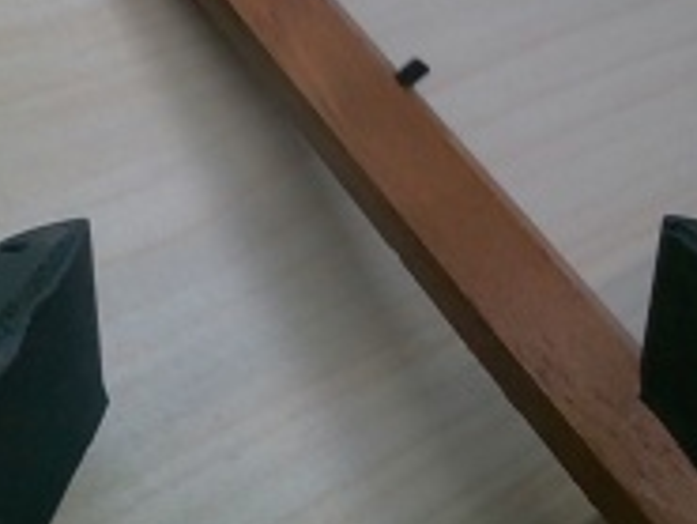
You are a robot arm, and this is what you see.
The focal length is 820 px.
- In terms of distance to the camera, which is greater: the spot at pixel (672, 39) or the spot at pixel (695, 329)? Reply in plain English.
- The spot at pixel (672, 39) is farther.
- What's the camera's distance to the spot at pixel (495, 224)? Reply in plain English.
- Depth: 12.7cm.
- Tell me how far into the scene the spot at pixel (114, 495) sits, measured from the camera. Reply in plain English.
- Roughly 13.3cm.
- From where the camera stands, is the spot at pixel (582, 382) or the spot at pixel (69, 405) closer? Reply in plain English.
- Should be the spot at pixel (69, 405).
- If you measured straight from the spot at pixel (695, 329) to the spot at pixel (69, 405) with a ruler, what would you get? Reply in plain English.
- I get 6.8cm.
